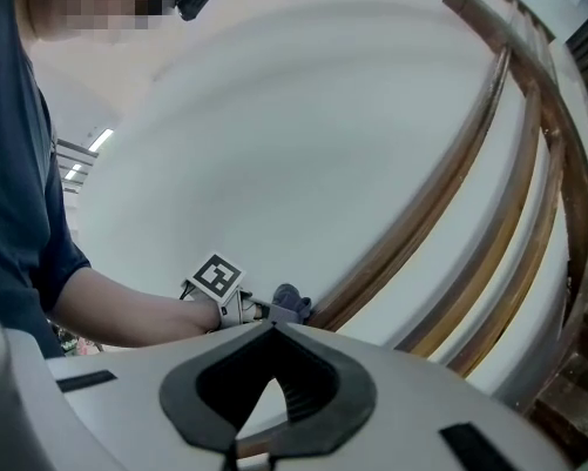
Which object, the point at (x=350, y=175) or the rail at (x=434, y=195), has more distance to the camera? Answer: The point at (x=350, y=175).
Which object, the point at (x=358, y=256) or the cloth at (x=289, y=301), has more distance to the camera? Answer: The point at (x=358, y=256).
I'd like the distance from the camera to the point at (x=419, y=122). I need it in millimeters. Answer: 368 millimeters.
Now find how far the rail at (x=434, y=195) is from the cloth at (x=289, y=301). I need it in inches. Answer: 12.7 inches.
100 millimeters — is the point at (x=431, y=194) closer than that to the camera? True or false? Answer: False.
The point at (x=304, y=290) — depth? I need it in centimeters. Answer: 38.9 centimeters.
